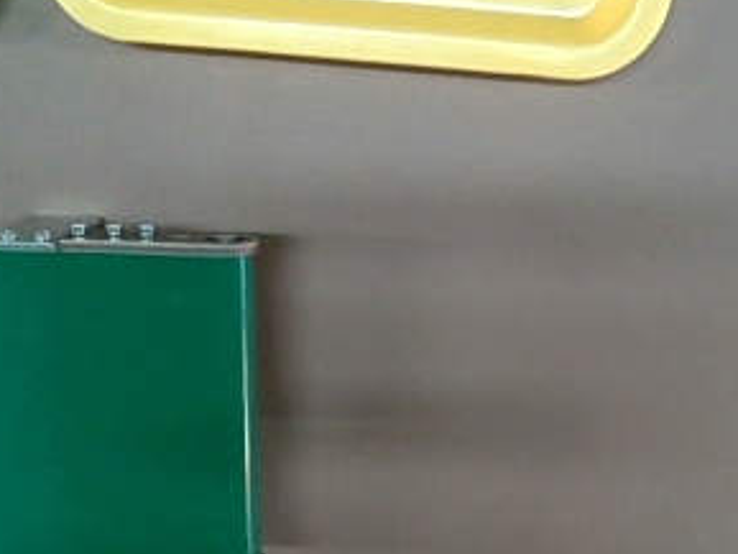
[request] what depth is point (379, 177) at
[reply] 47.2 cm
[request] i need the depth for point (228, 516)
[reply] 44.8 cm
[request] What is the direct line distance between point (448, 169) and point (379, 177)?
[reply] 3.2 cm
[request] In this picture, how far from the camera is point (435, 501)?
[reply] 51.0 cm
[request] Give the depth of point (647, 185) relative to the camera.
[reply] 46.4 cm
[request] Under 20 cm from the camera, point (448, 169)?
[reply] no
[request] How far into the scene is point (672, 391), counting from the camera?
[reply] 48.7 cm
